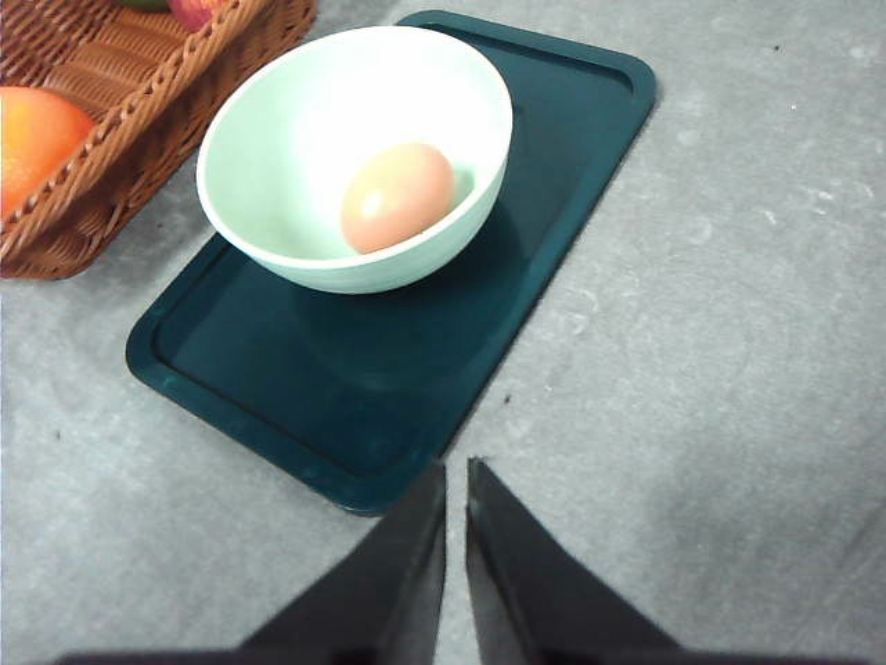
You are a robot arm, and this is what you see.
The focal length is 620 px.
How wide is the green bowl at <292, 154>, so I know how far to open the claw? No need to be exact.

Around 5 inches across.

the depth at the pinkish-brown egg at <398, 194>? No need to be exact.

Approximately 10 inches.

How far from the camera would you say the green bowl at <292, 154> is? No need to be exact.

About 12 inches from the camera.

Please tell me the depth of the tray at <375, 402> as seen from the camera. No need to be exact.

Approximately 10 inches.

